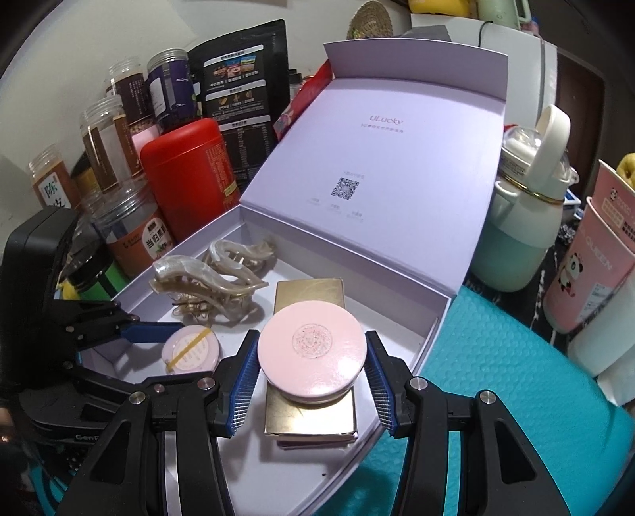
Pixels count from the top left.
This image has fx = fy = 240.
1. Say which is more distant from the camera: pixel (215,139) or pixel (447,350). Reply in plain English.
It's pixel (215,139).
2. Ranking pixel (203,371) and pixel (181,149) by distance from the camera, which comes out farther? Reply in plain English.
I think pixel (181,149).
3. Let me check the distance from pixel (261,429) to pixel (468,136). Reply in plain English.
Around 0.282m.
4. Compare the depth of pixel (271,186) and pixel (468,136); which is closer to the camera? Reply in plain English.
That would be pixel (468,136).
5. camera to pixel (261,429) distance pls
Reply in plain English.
Its depth is about 0.142m.
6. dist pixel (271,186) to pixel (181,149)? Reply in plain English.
It's about 0.103m.
